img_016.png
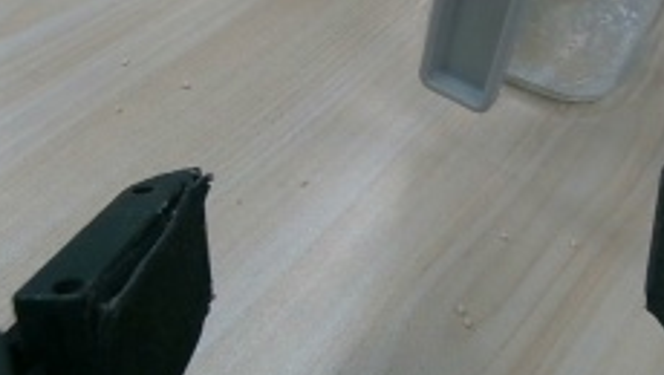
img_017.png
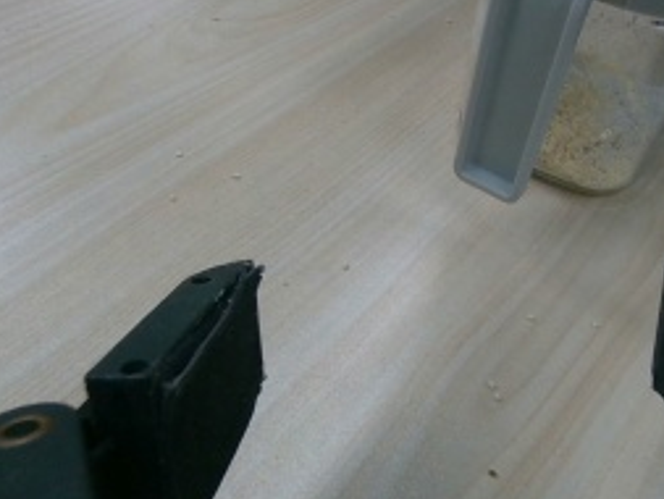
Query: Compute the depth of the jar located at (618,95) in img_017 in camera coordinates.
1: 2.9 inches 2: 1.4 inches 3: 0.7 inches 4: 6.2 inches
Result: 4
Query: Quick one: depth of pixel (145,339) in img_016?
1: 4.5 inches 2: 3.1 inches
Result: 2
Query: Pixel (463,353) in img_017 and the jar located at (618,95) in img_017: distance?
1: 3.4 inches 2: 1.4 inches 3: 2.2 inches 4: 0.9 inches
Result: 1
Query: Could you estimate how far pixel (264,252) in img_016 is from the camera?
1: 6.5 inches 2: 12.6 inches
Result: 1
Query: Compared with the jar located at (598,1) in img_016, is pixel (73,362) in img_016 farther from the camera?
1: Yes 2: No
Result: 2
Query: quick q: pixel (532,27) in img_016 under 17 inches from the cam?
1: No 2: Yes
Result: 2
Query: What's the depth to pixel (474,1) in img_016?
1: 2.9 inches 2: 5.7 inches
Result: 2
